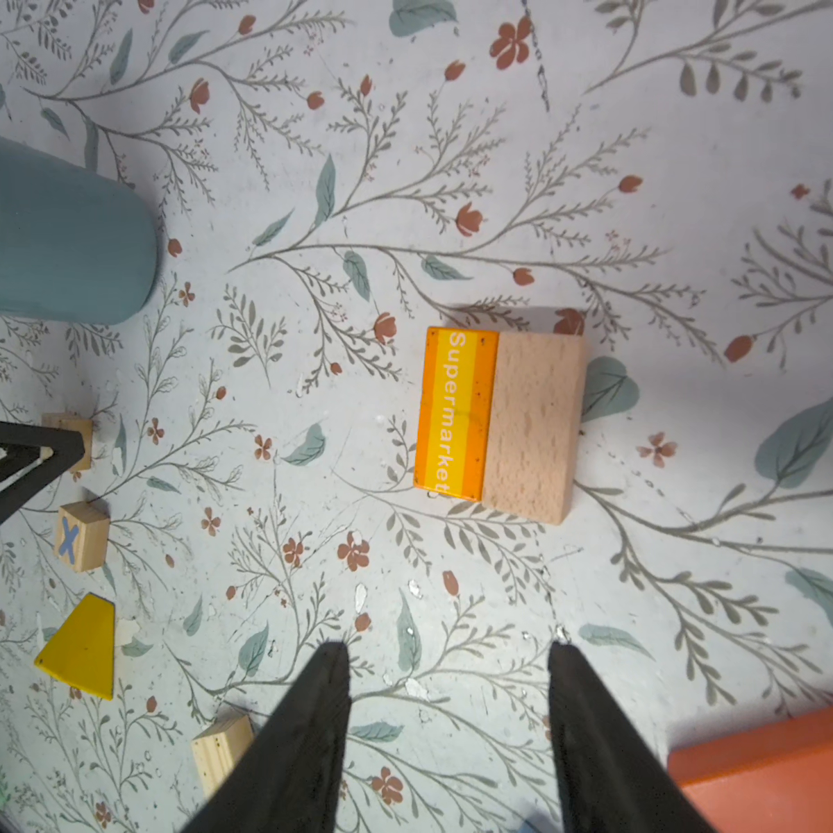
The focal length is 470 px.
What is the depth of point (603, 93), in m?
0.160
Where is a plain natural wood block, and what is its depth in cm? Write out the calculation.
Pixel: (543, 362)
Edge pixels: (524, 517), (544, 334)
Size in the image = sqrt((544 - 524)**2 + (517 - 334)**2) = 184 px
Real size ~ 5.9 cm
Depth = focal length * real size / size in the image = 470 * 5.9 / 184 = 15.1 cm
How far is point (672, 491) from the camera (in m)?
0.154
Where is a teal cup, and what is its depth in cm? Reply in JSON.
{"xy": [38, 238], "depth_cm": 20.7}
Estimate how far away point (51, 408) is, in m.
0.314
